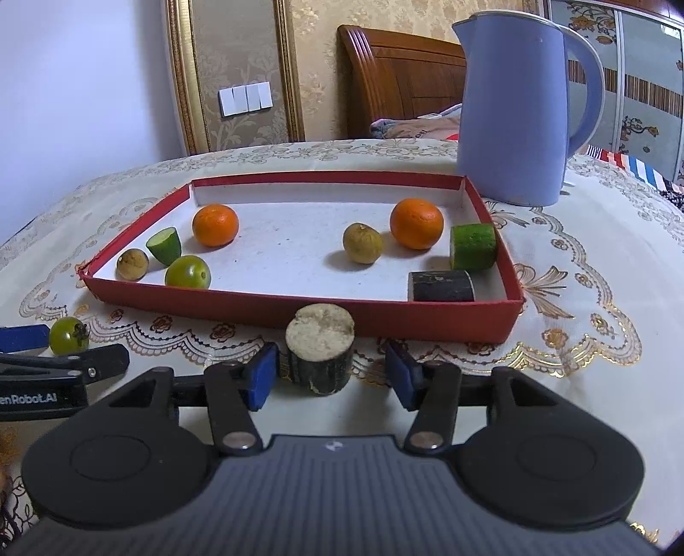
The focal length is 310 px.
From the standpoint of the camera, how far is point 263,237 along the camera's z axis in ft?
0.946

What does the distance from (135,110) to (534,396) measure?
109.8cm

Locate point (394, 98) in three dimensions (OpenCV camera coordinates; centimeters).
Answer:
(24.6, -69.2, 113.6)

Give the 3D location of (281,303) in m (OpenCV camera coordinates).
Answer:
(-0.028, 0.018, 0.169)

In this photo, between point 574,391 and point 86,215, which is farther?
point 86,215

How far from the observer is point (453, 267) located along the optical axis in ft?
0.709

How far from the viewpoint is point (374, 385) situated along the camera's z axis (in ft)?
0.512

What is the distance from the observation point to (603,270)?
20.7 cm

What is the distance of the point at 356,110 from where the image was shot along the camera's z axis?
3.697 feet

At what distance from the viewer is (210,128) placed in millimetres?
863

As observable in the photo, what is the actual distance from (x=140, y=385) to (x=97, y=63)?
106.3 cm

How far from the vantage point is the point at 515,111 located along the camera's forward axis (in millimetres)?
277

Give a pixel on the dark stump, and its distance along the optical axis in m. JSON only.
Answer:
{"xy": [319, 353], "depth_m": 0.125}

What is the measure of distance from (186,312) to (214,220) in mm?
99

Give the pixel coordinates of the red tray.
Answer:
(298,303)

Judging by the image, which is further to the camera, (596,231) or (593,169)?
(593,169)

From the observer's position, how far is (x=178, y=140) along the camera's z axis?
2.905ft

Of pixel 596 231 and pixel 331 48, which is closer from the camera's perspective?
pixel 596 231

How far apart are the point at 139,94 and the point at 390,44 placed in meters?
0.989
